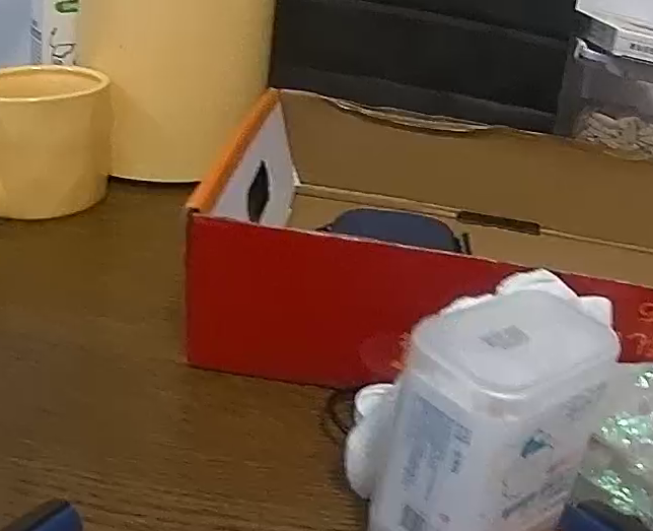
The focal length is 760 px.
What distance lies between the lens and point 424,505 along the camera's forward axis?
20.4 centimetres

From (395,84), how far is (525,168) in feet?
0.532

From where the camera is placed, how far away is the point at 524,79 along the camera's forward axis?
591 millimetres

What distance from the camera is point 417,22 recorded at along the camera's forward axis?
0.589 m

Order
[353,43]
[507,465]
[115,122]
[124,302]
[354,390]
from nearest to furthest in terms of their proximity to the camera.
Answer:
[507,465] → [354,390] → [124,302] → [115,122] → [353,43]

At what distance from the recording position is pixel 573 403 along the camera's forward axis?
0.202 meters

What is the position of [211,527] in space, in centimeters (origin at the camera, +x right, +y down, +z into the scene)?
(-3.8, 8.6, 23.6)

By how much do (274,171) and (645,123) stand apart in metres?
0.327

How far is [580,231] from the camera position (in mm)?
509

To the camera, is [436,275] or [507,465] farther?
[436,275]

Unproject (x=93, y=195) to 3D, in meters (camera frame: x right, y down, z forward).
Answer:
(-0.146, -0.045, 0.460)

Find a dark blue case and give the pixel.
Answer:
[395, 228]

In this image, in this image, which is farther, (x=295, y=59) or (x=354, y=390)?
(x=295, y=59)

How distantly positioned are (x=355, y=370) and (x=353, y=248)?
2.19 inches

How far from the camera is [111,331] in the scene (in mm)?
337

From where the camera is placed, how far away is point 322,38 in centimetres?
60.5

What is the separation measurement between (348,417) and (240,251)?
0.259 ft

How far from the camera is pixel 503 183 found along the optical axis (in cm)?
50.0
